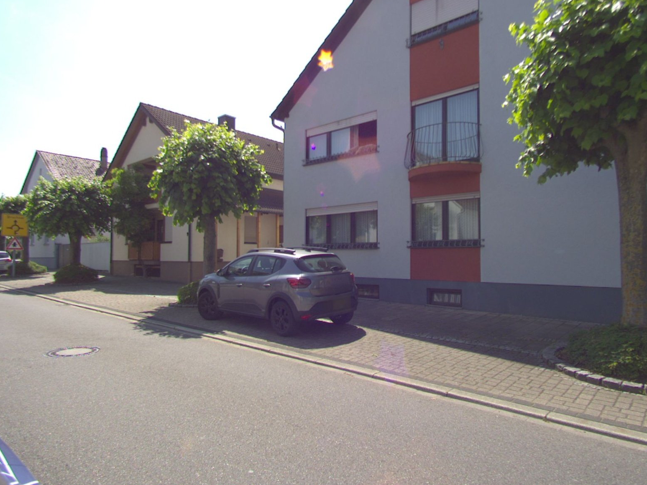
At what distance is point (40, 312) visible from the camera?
39.0 feet

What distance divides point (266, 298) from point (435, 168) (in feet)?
17.2

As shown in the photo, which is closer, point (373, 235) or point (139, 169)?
point (373, 235)

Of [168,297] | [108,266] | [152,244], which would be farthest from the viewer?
[108,266]

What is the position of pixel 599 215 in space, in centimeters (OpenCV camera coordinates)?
(567, -54, 850)

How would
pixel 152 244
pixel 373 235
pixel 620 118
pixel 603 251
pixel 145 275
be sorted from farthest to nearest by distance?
1. pixel 152 244
2. pixel 145 275
3. pixel 373 235
4. pixel 603 251
5. pixel 620 118

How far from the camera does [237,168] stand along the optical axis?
12418 mm

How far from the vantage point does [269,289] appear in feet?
25.2

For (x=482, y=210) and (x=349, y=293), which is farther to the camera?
(x=482, y=210)

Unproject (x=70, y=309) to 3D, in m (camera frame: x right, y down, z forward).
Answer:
(-7.70, 1.99, 12.82)

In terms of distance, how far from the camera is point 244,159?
1292 centimetres

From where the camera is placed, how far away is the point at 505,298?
9.68 m

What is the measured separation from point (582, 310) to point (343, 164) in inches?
293

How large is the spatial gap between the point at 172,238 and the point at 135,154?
632 centimetres

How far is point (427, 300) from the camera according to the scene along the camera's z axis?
11.0 m

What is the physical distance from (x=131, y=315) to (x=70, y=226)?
9.68m

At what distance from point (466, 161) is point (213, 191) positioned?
6641mm

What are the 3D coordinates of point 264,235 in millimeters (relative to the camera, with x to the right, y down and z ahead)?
(-3096, -370, 21813)

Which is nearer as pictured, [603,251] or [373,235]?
[603,251]

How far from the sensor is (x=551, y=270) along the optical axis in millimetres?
9061

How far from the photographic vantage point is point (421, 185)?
441 inches

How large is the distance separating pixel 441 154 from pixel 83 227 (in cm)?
1604

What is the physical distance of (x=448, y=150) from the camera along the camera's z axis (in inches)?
394
